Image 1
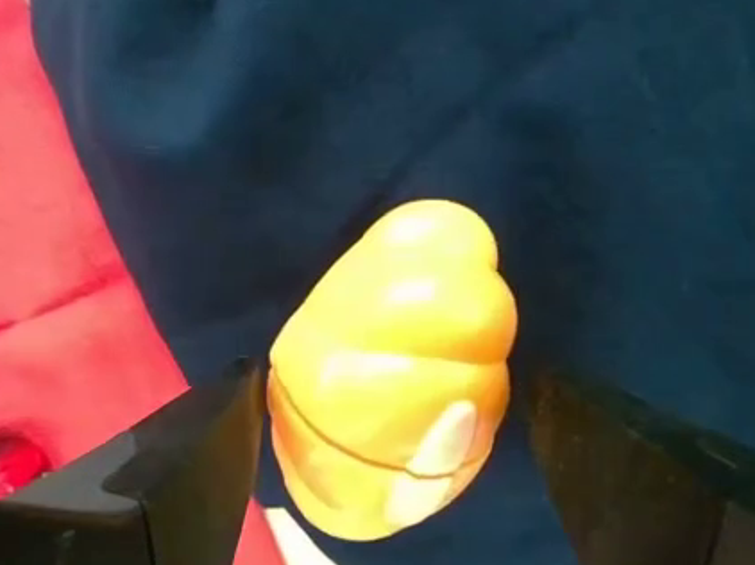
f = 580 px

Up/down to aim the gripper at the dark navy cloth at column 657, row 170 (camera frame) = up
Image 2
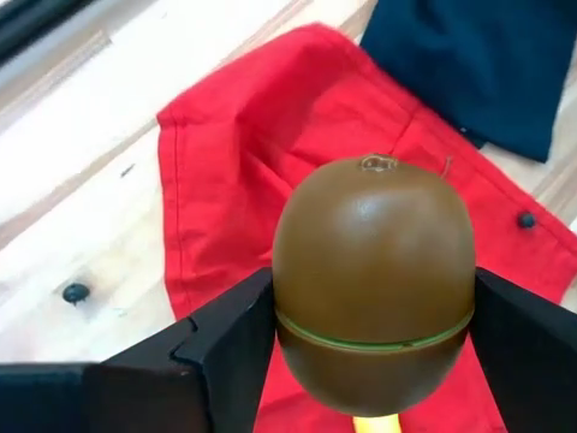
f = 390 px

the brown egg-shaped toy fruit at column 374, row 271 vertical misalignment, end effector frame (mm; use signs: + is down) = -19
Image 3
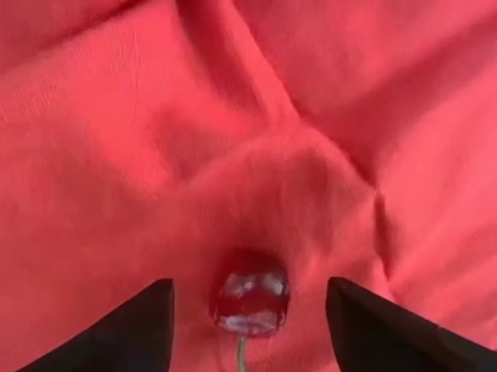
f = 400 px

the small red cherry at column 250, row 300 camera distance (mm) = 101
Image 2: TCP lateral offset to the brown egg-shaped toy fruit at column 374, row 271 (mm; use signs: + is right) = -4
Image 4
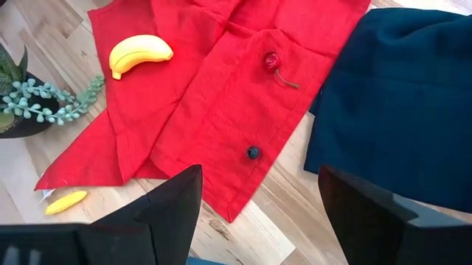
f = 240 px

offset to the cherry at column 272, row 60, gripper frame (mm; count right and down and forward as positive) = [26, -36, 198]
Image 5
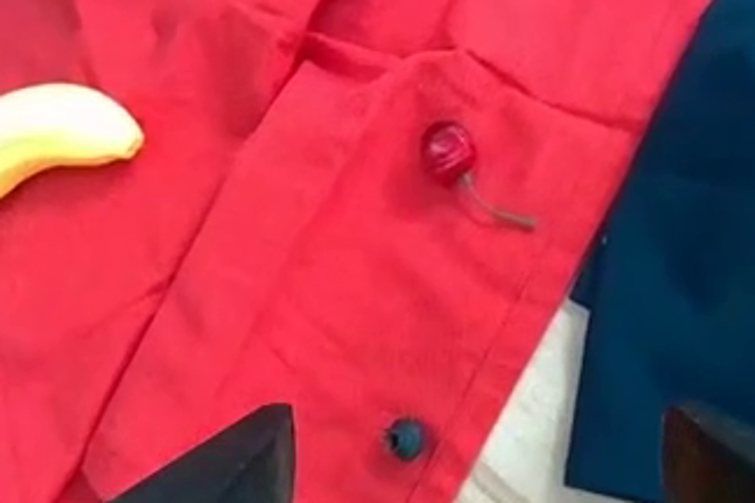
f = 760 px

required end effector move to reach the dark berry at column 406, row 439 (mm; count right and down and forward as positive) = [-14, 86, 143]
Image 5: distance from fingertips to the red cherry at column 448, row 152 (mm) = 196
